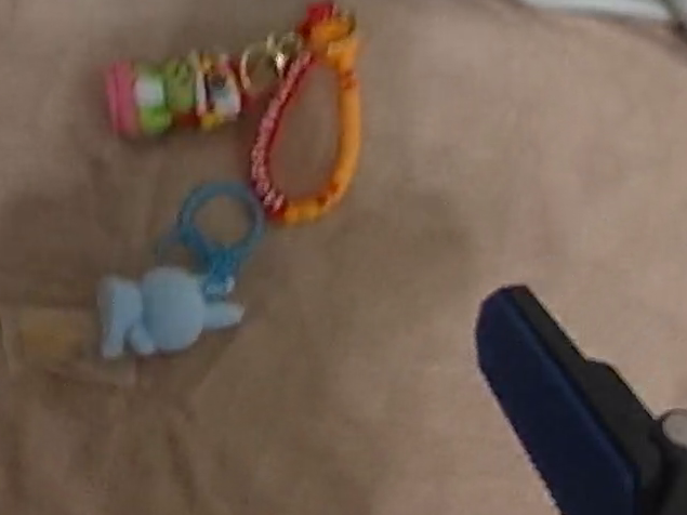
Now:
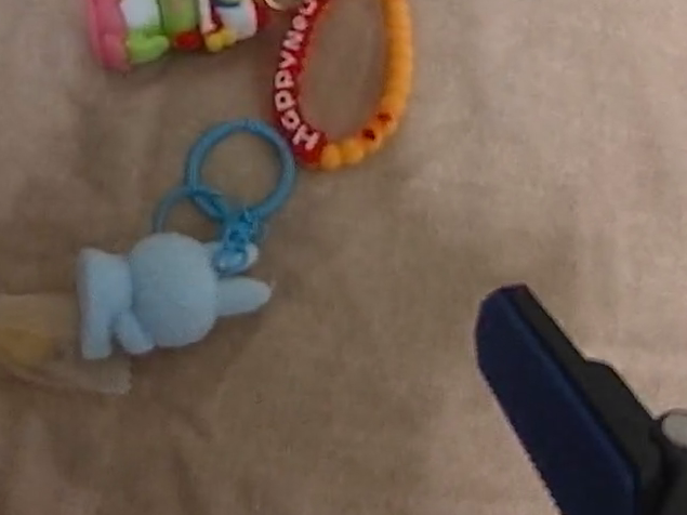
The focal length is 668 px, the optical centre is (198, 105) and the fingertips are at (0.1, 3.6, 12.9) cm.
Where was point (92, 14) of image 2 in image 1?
[111, 91]
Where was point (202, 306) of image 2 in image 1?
[193, 321]
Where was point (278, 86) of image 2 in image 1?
[254, 156]
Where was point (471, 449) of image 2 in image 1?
[389, 437]
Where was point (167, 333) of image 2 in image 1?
[166, 340]
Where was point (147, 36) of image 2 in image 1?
[155, 113]
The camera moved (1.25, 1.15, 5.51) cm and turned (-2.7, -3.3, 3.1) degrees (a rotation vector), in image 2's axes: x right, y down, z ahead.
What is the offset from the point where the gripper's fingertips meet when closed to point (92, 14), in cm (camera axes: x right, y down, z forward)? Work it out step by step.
Same point in image 1: (111, 91)
Lens distortion: small
Without the rotation = (111, 91) rotated by (2.7, 3.3, -3.1) degrees = (148, 63)
Shift in x = 148 - 92 = 56 px
Pixels from centre = 148 - 198 = -50 px
Depth = (focal length · move right - pixels from centre · move ahead) / shift = (668 · 1.25 - (-50) · 5.51) / 56 = (835 - (-275.5)) / 56 = 1110.5 / 56 = 19.8 cm
Right of the camera = (x - centre x) · depth / focal length = (92 - 198) · 19.8 / 668 = -3.1 cm
Down from the camera = (y - centre y) · depth / focal length = (14 - 105) · 19.8 / 668 = -2.7 cm
Offset = (right, down, depth) - fingertips = (-3.1, -2.7, 19.8) - (0.1, 3.6, 12.9) = (-3.2, -6.3, 6.9) cm
Would closing now pinch that exact spot? no
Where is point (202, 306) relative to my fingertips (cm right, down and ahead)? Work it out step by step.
Same point in image 1: (193, 321)
Lens distortion: small
Without the rotation = (193, 321) rotated by (2.7, 3.3, -3.1) degrees = (242, 286)
Shift in x = 242 - 202 = 40 px
Pixels from centre = 242 - 198 = 44 px
Depth = (focal length · move right - pixels from centre · move ahead) / shift = (668 · 1.25 - 44 · 5.51) / 40 = (835 - 242.44) / 40 = 592.56 / 40 = 14.8 cm
Right of the camera = (x - centre x) · depth / focal length = (202 - 198) · 14.8 / 668 = 0.1 cm
Down from the camera = (y - centre y) · depth / focal length = (306 - 105) · 14.8 / 668 = 4.5 cm
Offset = (right, down, depth) - fingertips = (0.1, 4.5, 14.8) - (0.1, 3.6, 12.9) = (0.0, 0.9, 1.9) cm
Would closing now pinch that exact spot? no
